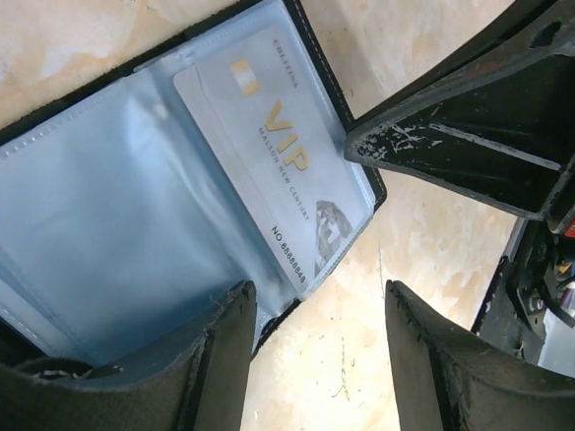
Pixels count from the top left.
### Please give distance of the thin pale card at (245, 91) from the card holder at (100, 223). Report lengths in centimeters. Reply in plain English.
6 cm or so.

### longest dimension the thin pale card
Report lengths in centimeters. Reply in plain English.
About 9 cm, I think.

### I'd like to know which is nearer the camera: the card holder at (100, 223) or the thin pale card. Reply in plain English.
The card holder, it seems.

